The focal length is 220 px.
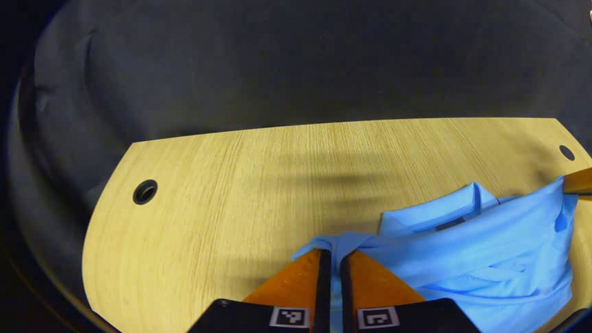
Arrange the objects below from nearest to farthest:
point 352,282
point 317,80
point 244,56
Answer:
point 352,282, point 244,56, point 317,80

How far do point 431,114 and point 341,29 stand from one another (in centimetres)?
24.8

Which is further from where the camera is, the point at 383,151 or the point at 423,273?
the point at 383,151

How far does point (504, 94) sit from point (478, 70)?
104mm

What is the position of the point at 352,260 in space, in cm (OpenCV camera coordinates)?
(3.2, 6.6, 12.0)

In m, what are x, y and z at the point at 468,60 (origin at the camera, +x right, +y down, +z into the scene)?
(0.263, -0.188, 0.224)

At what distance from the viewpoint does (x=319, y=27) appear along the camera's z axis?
0.226m

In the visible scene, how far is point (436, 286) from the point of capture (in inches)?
5.89

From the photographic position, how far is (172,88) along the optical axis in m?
0.317

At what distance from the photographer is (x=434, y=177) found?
26.2 cm

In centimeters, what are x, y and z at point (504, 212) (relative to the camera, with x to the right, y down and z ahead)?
(23.5, 6.7, 16.2)

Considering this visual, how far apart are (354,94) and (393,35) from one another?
0.409 ft

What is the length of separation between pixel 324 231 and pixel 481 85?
38.1cm

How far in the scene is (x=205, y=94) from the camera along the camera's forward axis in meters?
0.330

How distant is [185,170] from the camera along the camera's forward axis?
0.346m

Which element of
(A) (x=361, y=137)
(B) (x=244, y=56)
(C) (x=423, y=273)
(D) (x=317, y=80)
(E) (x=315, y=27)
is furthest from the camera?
(A) (x=361, y=137)

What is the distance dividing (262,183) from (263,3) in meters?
0.274

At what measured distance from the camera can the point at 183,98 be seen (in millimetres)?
336

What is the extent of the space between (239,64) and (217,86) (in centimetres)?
6.1

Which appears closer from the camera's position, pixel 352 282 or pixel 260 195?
pixel 352 282

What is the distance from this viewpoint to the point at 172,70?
286 millimetres

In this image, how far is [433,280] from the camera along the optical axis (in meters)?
0.151

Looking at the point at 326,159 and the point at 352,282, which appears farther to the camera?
the point at 326,159
